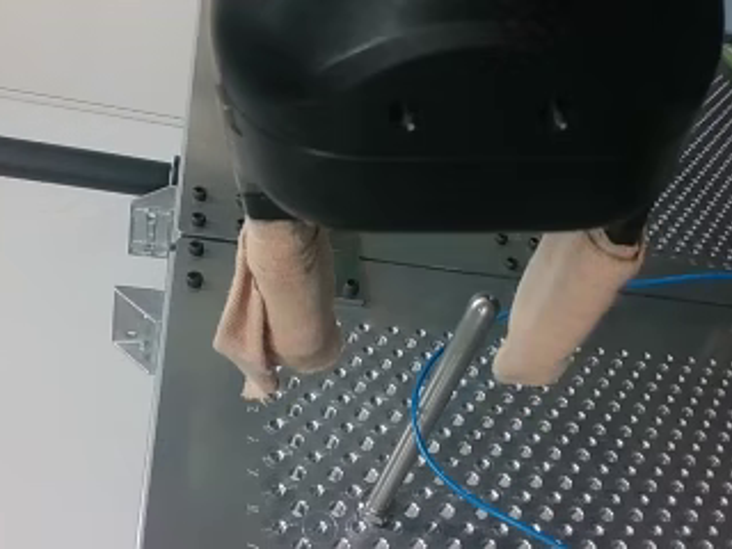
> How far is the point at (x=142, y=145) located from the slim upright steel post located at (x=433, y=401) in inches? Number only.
57.9
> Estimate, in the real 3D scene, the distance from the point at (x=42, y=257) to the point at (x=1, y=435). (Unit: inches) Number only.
15.7
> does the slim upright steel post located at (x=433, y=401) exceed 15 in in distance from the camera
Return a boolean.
false
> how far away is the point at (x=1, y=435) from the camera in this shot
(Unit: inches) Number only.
42.0
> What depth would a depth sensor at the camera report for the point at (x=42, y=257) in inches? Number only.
53.1
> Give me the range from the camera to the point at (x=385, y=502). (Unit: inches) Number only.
13.5
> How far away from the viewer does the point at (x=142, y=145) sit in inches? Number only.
63.6
